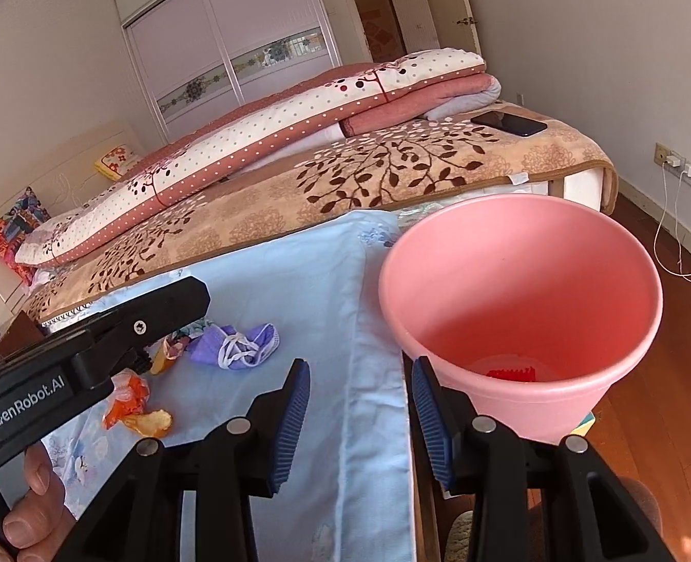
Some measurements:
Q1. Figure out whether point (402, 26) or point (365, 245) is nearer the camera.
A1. point (365, 245)

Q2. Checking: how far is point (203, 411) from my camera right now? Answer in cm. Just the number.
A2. 23.5

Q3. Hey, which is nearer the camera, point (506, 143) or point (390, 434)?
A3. point (390, 434)

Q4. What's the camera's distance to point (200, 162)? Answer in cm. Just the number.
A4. 67.1

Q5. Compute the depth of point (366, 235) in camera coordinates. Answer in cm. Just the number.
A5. 34.6

